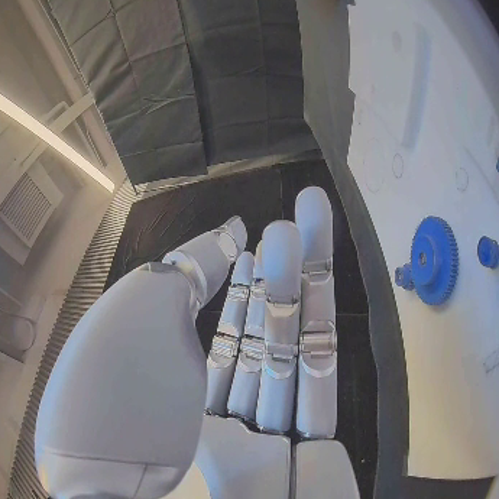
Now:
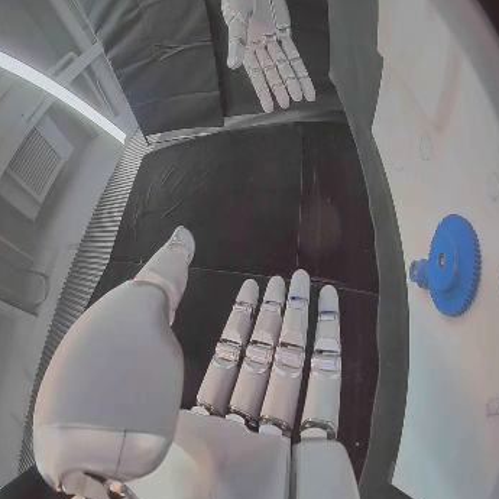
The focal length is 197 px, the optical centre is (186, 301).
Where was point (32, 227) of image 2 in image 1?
[21, 272]
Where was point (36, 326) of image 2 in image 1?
[23, 373]
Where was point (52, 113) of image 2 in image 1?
[44, 160]
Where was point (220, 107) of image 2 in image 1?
[204, 156]
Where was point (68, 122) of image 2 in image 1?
[59, 169]
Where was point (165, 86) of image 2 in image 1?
[152, 136]
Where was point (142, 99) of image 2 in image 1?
[130, 149]
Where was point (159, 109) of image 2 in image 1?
[147, 159]
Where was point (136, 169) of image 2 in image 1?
[125, 218]
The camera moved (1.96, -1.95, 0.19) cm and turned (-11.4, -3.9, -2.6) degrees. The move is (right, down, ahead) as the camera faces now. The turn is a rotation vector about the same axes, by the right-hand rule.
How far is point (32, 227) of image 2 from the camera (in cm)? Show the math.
Match in image 1: (21, 272)
Lens distortion: too large to triangulate
Depth ≈ 134.1 cm
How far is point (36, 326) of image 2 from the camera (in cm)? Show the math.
Match in image 1: (23, 373)
Lens distortion: too large to triangulate
Depth ≈ 134.0 cm
